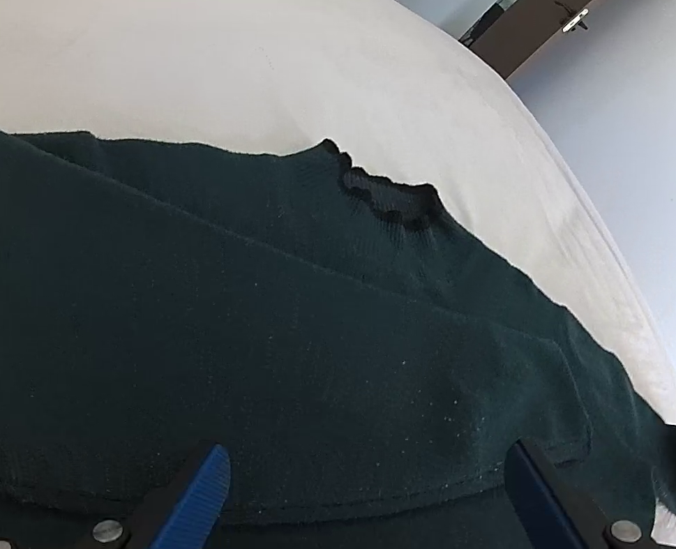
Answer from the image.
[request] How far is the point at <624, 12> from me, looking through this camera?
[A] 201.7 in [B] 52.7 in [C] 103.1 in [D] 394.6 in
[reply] B
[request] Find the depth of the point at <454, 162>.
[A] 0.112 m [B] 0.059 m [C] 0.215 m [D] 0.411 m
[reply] D
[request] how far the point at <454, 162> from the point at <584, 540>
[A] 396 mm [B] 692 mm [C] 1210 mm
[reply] A
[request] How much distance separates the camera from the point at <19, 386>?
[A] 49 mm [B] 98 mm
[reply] B
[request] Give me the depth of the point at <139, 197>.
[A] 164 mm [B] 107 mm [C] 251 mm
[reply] A
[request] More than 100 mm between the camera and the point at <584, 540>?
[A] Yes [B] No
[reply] B
